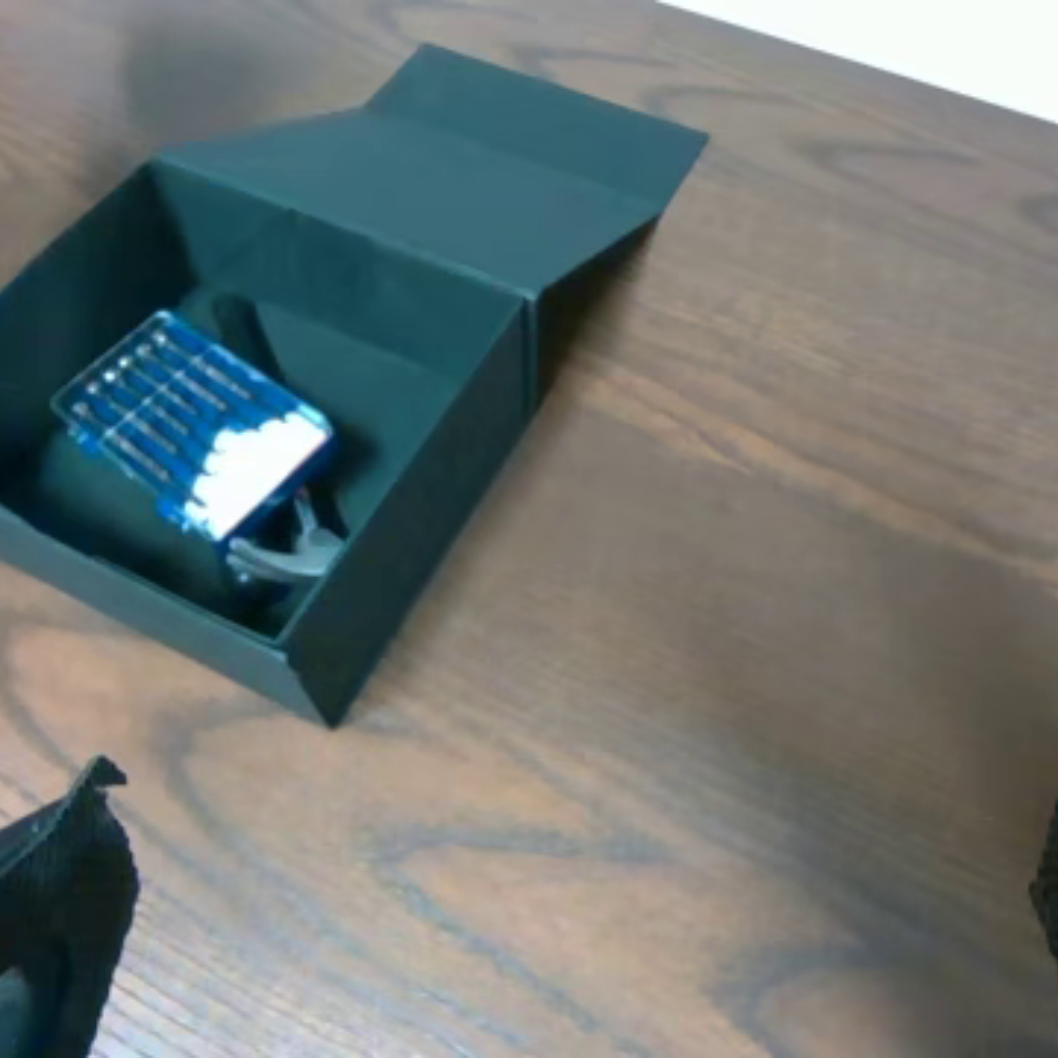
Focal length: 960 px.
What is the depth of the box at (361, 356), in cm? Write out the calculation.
Real span ≈ 21.6 cm
Opposite edges: (109, 197), (509, 449)
Span in the image = √((509 - 109)² + (449 - 197)²) = 473 px
Depth = focal length · real span / span in the image = 960 · 21.6 / 473 = 43.8 cm
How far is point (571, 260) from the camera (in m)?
0.442
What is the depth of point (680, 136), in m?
0.580
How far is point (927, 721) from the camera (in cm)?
39.5
